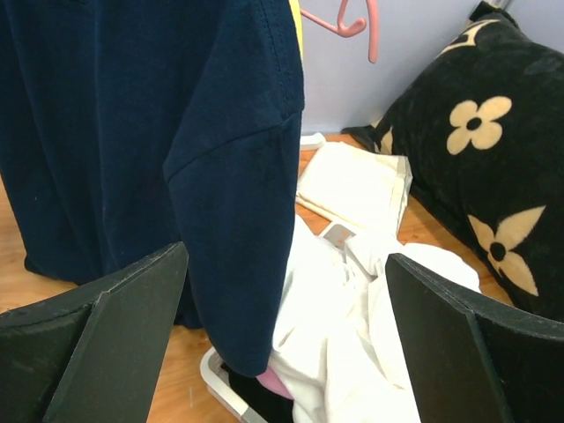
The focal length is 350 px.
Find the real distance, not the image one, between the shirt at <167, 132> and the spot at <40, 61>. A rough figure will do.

14 cm.

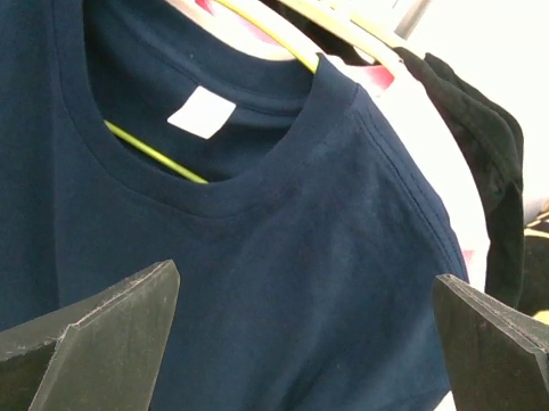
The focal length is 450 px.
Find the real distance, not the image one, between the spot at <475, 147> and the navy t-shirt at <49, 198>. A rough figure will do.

31 cm.

